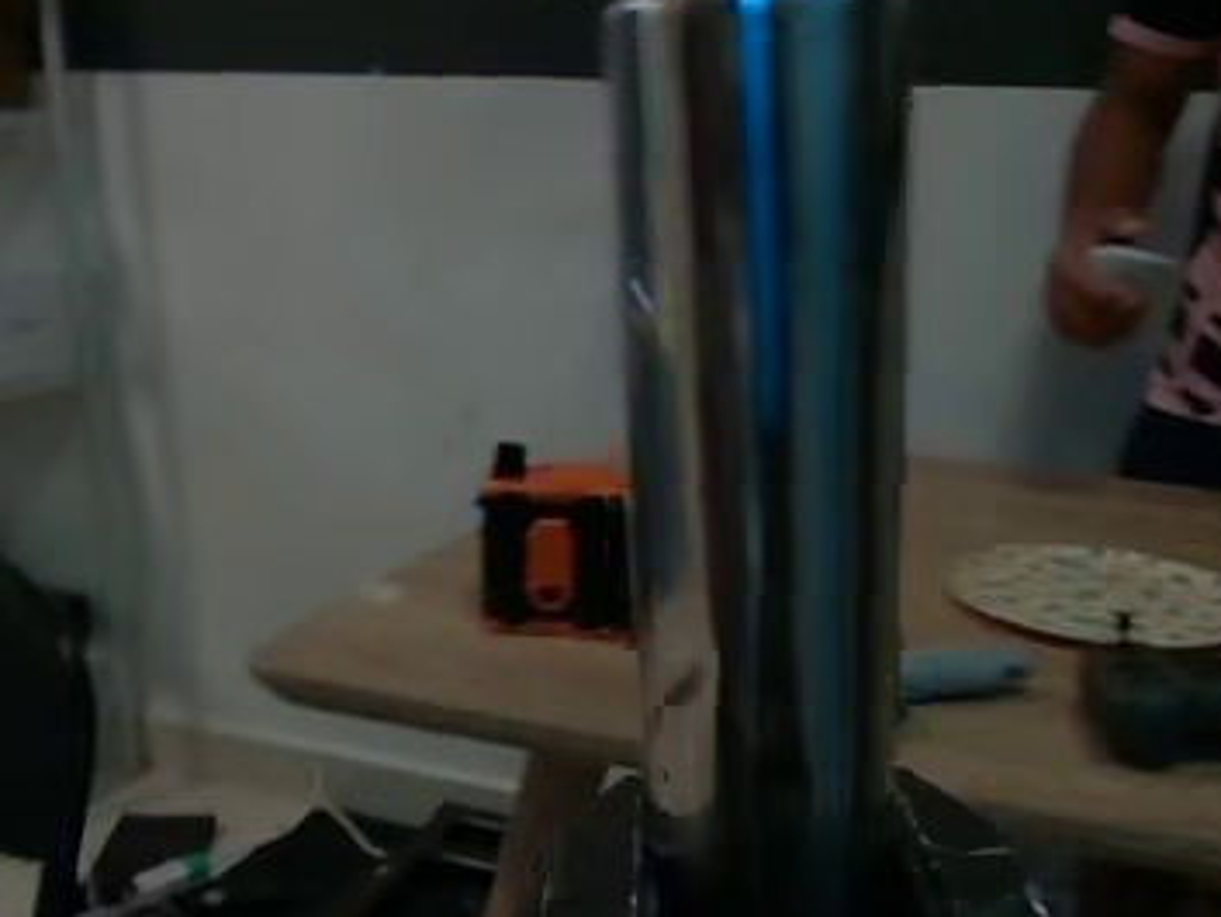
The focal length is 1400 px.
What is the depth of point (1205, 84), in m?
1.074
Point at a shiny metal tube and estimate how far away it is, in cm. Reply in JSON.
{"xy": [759, 88], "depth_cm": 7.1}
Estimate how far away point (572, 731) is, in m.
0.637
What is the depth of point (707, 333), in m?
0.075
